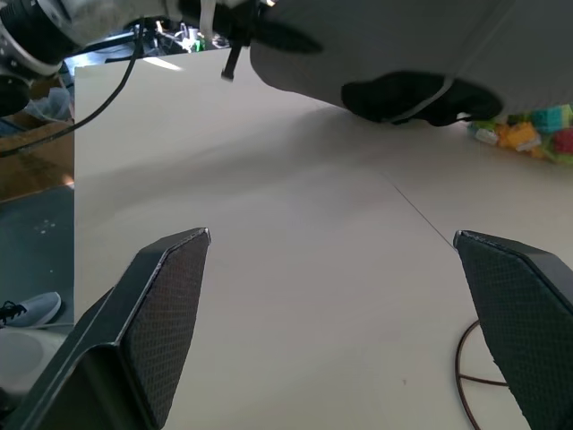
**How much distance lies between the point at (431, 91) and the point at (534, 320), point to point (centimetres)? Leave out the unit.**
40.6

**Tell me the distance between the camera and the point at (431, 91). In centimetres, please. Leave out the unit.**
41.7

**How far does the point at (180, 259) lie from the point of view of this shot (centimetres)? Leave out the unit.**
7.9

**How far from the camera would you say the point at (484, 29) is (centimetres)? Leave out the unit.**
31.3

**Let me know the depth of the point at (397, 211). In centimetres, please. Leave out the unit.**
40.3

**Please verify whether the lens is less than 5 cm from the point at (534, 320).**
nope

